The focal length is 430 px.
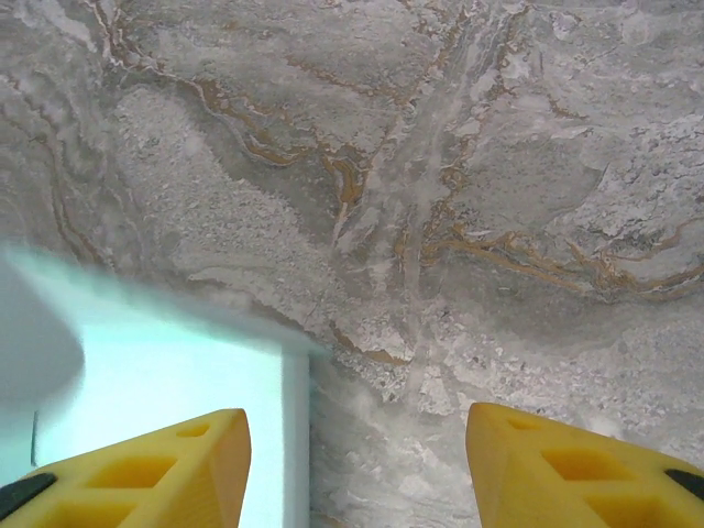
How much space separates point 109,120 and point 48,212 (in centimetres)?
6.6

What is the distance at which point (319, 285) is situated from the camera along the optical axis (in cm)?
20.3

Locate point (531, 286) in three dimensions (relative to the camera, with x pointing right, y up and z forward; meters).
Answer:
(0.074, -0.009, 0.178)

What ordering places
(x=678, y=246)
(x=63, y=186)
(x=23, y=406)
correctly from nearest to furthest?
1. (x=678, y=246)
2. (x=23, y=406)
3. (x=63, y=186)

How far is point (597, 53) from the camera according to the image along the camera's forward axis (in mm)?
189

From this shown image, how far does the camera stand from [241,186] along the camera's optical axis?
22.4cm

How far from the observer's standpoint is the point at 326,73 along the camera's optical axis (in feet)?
0.732

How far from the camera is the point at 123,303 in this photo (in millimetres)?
229

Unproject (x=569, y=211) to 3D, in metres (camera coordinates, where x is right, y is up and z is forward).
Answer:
(0.091, 0.022, 0.180)

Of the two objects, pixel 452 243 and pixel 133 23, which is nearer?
pixel 452 243

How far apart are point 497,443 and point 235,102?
0.718 ft

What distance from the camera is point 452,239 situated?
0.625 ft

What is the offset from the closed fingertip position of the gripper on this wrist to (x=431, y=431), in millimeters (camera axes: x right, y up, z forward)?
(31, -34, 85)

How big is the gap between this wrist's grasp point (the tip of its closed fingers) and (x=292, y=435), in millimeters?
111

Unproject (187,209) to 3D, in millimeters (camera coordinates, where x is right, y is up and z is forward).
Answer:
(-89, 30, 230)

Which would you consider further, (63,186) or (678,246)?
(63,186)

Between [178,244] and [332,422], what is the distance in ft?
0.401

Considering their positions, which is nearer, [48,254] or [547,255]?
[547,255]

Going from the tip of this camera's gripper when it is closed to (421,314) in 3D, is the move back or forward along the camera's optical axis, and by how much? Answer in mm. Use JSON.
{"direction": "forward", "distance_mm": 95}

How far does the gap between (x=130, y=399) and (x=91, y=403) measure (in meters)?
0.024

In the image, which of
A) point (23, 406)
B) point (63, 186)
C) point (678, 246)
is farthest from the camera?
point (63, 186)

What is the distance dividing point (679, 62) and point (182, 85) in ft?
0.809

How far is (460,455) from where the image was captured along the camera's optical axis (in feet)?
0.568

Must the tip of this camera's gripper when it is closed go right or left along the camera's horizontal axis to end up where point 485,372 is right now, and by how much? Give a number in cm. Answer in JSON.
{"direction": "right", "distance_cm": 5.3}

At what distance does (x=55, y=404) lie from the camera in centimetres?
22.7

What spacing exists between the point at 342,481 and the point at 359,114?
0.170 metres

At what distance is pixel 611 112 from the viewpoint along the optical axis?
0.183 metres
